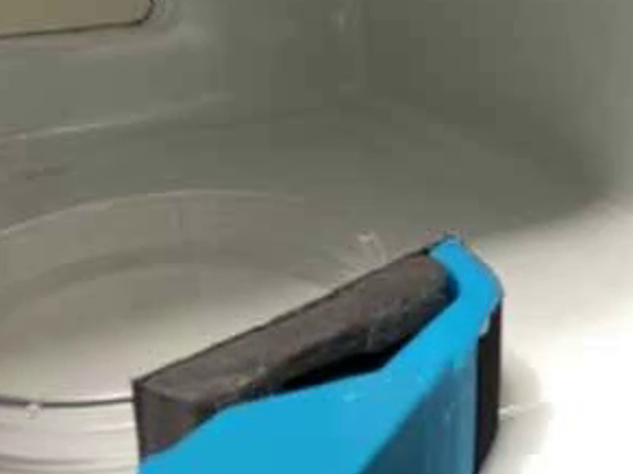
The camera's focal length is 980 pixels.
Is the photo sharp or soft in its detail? The photo is soft and somewhat blurry, with little fine detail.
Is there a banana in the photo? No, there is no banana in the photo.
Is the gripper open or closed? It can't be told from this photo, because only part of the gripper is in view.
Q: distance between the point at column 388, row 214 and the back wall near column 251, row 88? 0.121 m
